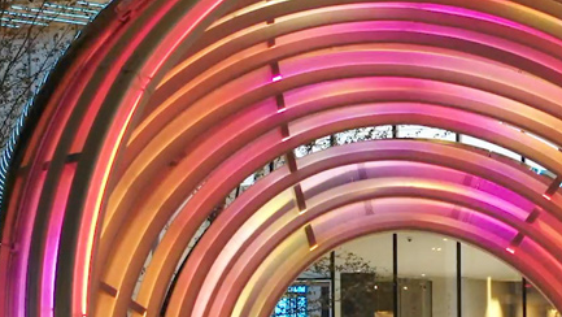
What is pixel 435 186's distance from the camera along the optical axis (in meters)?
17.2

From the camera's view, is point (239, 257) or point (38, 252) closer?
point (38, 252)

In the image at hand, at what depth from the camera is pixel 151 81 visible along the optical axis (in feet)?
36.9

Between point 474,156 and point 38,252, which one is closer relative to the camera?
point 38,252

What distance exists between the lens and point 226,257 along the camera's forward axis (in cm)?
1720

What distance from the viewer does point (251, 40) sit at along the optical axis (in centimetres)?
1314

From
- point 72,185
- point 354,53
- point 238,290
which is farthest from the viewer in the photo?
point 238,290

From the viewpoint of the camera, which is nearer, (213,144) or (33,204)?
(33,204)

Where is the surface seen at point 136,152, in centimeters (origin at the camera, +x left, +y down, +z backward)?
(124, -5, -1396)

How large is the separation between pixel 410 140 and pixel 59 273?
5887 millimetres

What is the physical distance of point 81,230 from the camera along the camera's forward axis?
36.6ft

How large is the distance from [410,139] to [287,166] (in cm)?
129

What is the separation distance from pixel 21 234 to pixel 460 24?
400cm

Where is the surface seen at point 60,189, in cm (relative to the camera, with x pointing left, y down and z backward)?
(155, 22, -1139)

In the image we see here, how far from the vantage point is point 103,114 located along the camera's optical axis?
11.2 m

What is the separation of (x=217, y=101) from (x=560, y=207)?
3999mm

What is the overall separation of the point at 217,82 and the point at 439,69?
209cm

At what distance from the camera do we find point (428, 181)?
56.3 ft

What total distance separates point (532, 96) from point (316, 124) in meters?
2.41

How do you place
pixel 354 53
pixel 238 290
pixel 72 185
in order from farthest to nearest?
pixel 238 290 > pixel 354 53 > pixel 72 185

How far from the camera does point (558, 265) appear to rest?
17.8m

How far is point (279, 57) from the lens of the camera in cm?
1364

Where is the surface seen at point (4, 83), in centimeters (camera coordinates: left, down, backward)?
(314, -85, -1853)
